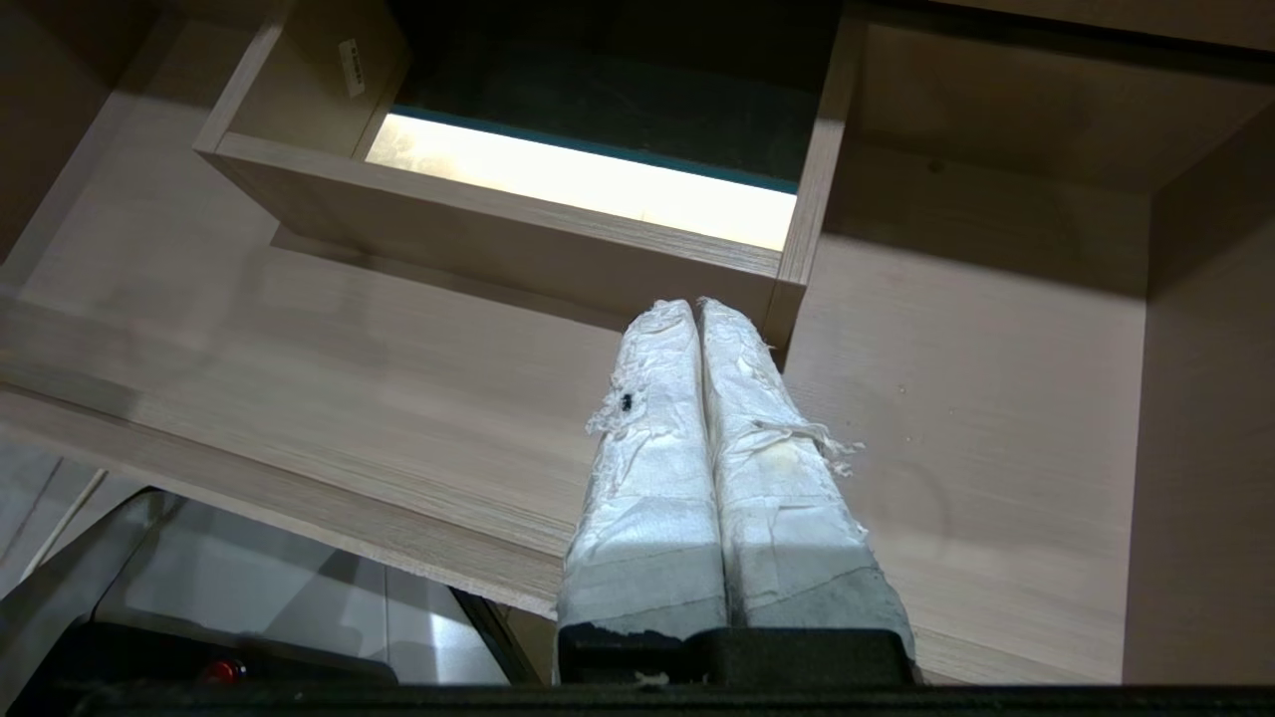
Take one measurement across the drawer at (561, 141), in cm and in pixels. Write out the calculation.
True span ≈ 41.1 cm
Opposite edges: (222, 95), (830, 179)
Span in pixels = sqrt((830 - 222)^2 + (179 - 95)^2) = 614 px
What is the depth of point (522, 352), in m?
0.491
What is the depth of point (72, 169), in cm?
57.6
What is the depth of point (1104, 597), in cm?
41.2
